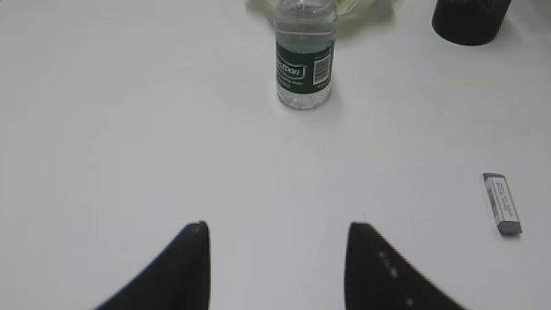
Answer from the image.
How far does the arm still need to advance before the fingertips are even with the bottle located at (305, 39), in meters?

0.319 m

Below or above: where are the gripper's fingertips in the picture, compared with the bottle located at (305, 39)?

Below

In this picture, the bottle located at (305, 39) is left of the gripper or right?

Right

